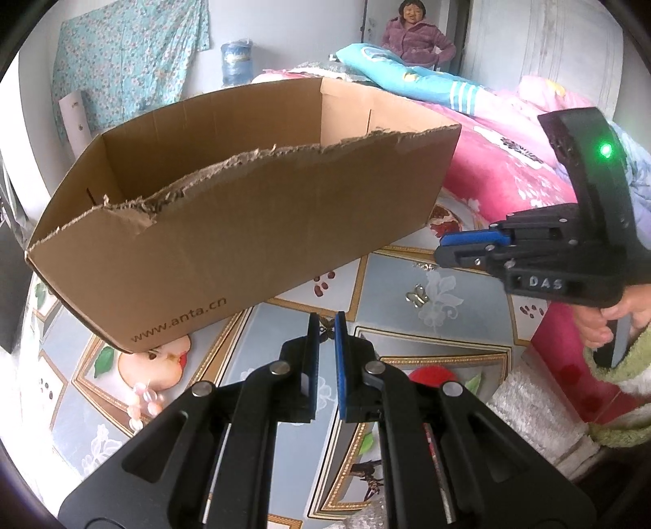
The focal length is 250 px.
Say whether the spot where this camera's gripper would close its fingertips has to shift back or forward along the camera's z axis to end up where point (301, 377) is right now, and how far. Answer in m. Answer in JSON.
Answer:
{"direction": "back", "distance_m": 0.059}

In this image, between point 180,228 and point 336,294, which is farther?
point 336,294

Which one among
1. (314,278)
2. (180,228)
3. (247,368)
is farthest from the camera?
(314,278)

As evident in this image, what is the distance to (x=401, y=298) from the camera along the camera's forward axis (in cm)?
18.5

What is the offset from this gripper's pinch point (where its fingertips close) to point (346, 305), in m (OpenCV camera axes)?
(0.014, -0.001, 0.049)

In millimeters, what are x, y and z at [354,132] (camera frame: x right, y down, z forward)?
(33, -154, 276)

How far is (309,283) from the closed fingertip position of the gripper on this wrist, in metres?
0.064

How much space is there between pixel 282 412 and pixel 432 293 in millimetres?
161

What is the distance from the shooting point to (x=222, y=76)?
4.760 ft

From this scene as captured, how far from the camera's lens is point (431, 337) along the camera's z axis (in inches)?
6.41

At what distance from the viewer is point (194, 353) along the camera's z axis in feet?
0.477

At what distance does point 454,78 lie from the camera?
2.871ft

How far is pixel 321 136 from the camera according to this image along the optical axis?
340mm

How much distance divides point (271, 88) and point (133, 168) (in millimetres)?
196

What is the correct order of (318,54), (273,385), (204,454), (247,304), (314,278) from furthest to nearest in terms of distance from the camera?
(318,54) → (314,278) → (247,304) → (273,385) → (204,454)

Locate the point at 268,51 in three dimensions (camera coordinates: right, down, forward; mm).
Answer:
(-505, -1777, 1538)

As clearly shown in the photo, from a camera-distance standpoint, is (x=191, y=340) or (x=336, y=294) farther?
(x=336, y=294)

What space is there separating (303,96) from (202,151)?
0.150m

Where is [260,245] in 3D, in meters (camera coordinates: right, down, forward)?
(-0.038, -0.008, 0.136)

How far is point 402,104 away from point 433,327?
0.659ft

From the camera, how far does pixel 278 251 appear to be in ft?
0.487

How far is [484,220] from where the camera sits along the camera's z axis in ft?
0.859

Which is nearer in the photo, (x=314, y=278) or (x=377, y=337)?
(x=377, y=337)

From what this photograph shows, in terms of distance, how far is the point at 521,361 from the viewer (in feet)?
0.478

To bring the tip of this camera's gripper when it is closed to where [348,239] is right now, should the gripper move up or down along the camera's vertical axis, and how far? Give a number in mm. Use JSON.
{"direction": "up", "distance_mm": 49}

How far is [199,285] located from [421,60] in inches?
82.82

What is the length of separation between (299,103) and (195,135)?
0.142 metres
